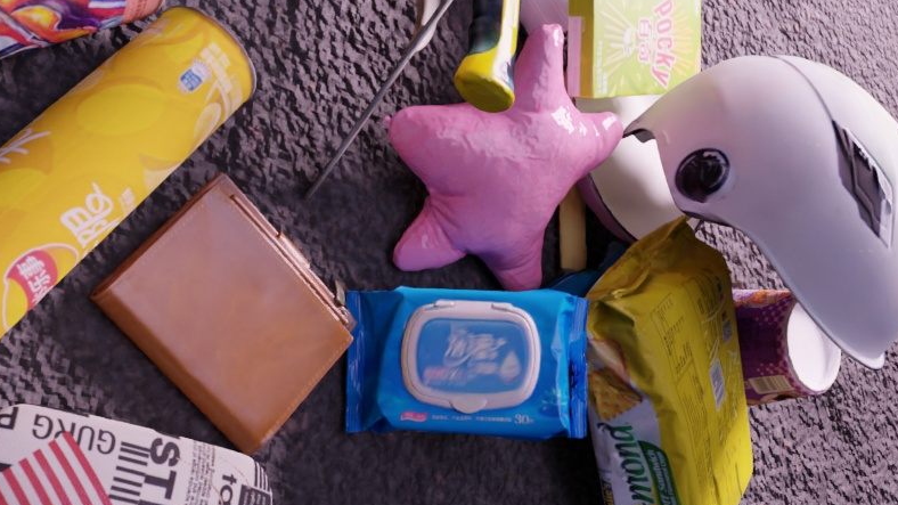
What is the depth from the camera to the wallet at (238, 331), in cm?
61.0
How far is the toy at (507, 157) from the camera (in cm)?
71.5
